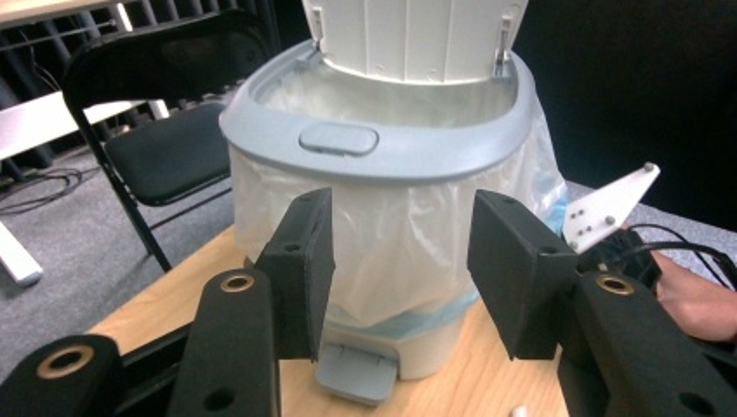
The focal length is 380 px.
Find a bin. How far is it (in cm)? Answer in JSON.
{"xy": [383, 138], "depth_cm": 19.0}
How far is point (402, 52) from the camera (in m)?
0.299
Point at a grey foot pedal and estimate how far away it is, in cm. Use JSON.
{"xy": [357, 372], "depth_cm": 32.4}
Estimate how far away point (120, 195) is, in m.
0.877
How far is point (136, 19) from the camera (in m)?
1.689
